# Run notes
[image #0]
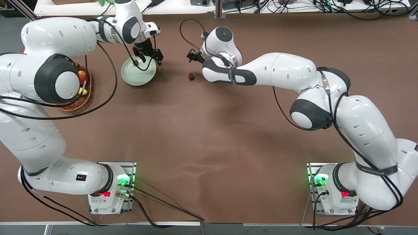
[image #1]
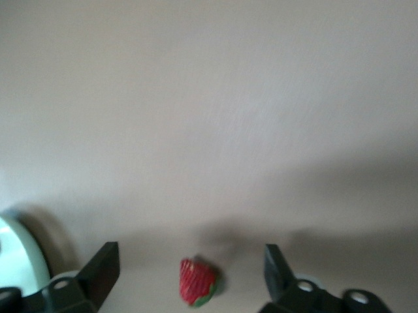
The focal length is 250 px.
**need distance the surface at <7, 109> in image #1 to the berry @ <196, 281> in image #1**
approx. 33.2 cm

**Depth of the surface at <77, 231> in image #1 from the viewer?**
approx. 28.8 cm

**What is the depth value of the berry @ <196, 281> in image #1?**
approx. 19.8 cm

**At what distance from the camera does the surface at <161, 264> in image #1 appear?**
approx. 24.0 cm

